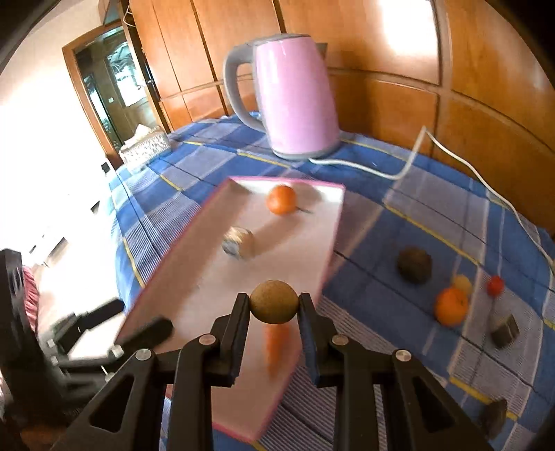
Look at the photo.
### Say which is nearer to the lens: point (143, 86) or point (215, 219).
point (215, 219)

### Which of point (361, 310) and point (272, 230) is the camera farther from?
point (272, 230)

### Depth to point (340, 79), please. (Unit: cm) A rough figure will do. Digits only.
36

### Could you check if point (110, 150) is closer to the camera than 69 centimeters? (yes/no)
no

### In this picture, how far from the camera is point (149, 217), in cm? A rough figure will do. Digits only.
36

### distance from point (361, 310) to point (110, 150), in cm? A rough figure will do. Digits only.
271

